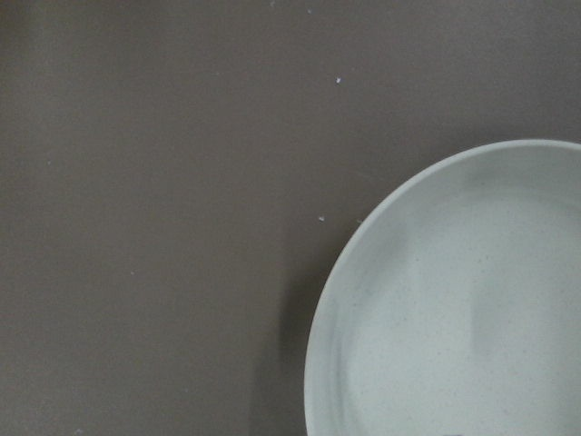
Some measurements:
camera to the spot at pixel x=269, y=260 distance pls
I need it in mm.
195 mm
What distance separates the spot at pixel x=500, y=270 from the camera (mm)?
201 mm
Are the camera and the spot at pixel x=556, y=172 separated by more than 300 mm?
No
